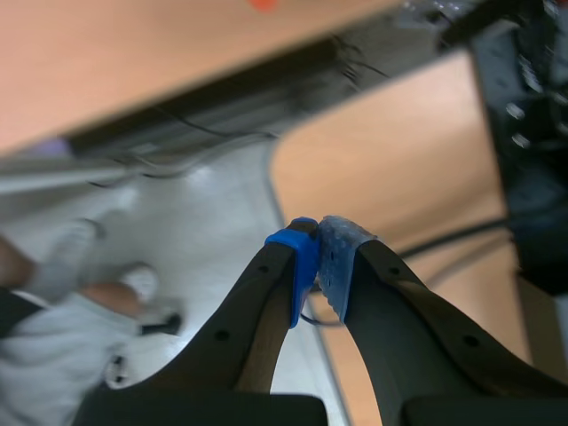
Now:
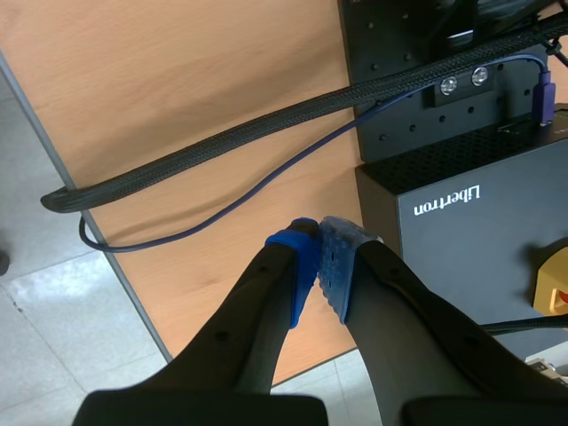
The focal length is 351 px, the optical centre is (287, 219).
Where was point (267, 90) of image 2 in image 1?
[431, 209]
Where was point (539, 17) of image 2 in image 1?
out of view
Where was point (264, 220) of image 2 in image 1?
hidden
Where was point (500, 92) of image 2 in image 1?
out of view
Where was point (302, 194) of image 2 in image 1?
[455, 285]
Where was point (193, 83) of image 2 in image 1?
[379, 207]
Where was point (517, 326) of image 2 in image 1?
out of view
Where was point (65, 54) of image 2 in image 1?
[303, 193]
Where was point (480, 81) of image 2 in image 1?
out of view
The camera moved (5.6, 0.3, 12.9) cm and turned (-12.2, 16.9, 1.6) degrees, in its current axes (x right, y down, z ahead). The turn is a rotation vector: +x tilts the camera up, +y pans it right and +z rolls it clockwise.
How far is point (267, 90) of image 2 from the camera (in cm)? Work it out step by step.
In image 1: (431, 209)
Lens distortion: small
With the camera's turn undone = (431, 209) rotated by (12.2, -16.9, -1.6) degrees = (321, 133)
Shift in x = 321 - 267 = 54 px
Pixels from centre = 321 - 287 = 34 px
Depth = (focal length × move right - pixels from centre × move ahead) / shift = (351 × 5.6 - 34 × 12.9) / 54 = (1965.6 - 438.6) / 54 = 1527 / 54 = 28.3 cm
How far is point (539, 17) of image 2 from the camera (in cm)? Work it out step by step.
In image 1: out of view, so can't triangulate
Estimated depth ≈ 21.2 cm
